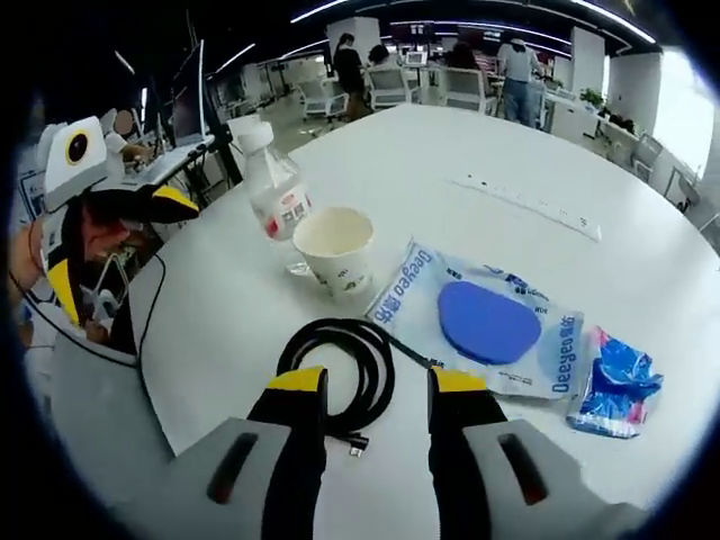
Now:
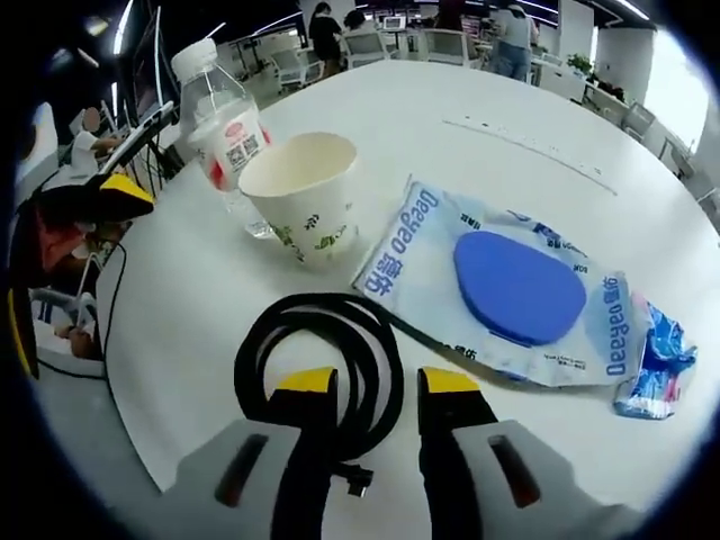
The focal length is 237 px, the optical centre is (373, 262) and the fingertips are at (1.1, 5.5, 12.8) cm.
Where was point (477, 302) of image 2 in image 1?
[451, 332]
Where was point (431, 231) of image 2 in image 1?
[424, 280]
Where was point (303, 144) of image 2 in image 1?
[337, 217]
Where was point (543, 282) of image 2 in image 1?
[505, 320]
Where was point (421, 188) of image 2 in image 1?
[419, 249]
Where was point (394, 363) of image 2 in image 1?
[389, 368]
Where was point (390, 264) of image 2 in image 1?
[392, 303]
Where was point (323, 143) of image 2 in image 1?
[351, 219]
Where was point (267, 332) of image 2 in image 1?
[301, 344]
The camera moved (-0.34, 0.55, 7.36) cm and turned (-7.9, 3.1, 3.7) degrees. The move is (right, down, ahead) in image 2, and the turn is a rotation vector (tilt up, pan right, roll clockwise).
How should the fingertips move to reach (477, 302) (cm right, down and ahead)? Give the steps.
Match in image 1: (451, 332)
Lens distortion: small
With the camera's turn undone = (451, 332) rotated by (7.9, -3.1, -3.7) degrees = (438, 292)
Shift in x = 438 - 477 = -39 px
Pixels from centre = 438 - 373 = 65 px
Depth = (focal length * move right - pixels from centre * move ahead) / shift = (237 * (-0.34) - 65 * 7.36) / (-39) = (-80.58 - 478.4) / (-39) = -558.98 / (-39) = 14.3 cm
Right of the camera ~ 6.8 cm
Down from the camera ~ 2.6 cm
From the fingertips = (right, down, depth) - fingertips = (6.8, 2.6, 14.3) - (1.1, 5.5, 12.8) = (5.7, -2.9, 1.5) cm
Is that point where the fingertips would close? no
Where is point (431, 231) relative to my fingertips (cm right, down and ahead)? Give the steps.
Match in image 1: (424, 280)
Lens distortion: small
With the camera's turn undone = (424, 280) rotated by (7.9, -3.1, -3.7) degrees = (411, 244)
Shift in x = 411 - 431 = -20 px
Pixels from centre = 411 - 373 = 38 px
Depth = (focal length * move right - pixels from centre * move ahead) / shift = (237 * (-0.34) - 38 * 7.36) / (-20) = (-80.58 - 279.68) / (-20) = -360.26 / (-20) = 18.0 cm
Right of the camera = (x - centre x) * depth / focal length = (431 - 373) * 18.0 / 237 = 4.4 cm
Down from the camera = (y - centre y) * depth / focal length = (231 - 262) * 18.0 / 237 = -2.4 cm
From the fingertips = (right, down, depth) - fingertips = (4.4, -2.4, 18.0) - (1.1, 5.5, 12.8) = (3.3, -7.9, 5.2) cm
Is that point where the fingertips would close? no
